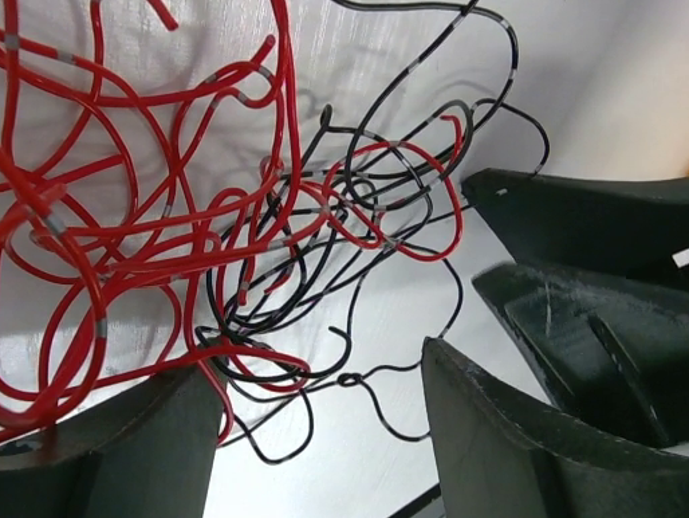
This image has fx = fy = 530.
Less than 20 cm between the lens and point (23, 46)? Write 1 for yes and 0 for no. 1
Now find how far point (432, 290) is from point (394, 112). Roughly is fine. 10 cm
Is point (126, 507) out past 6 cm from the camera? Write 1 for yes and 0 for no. 1
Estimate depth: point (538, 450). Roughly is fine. 7 cm
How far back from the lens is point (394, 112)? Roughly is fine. 15 cm
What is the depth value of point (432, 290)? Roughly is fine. 23 cm
